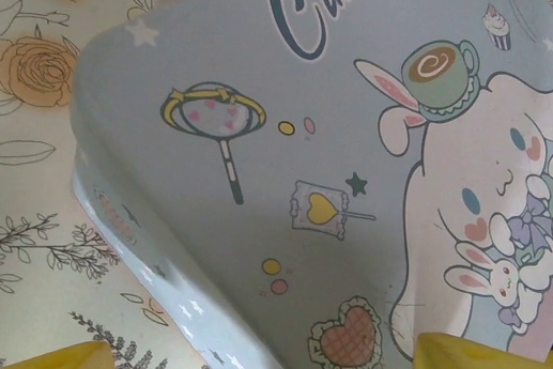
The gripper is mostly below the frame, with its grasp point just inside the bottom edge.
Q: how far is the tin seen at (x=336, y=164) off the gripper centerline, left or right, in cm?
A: 1.7 centimeters right, roughly.
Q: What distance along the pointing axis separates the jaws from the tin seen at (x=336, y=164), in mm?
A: Approximately 20 millimeters.
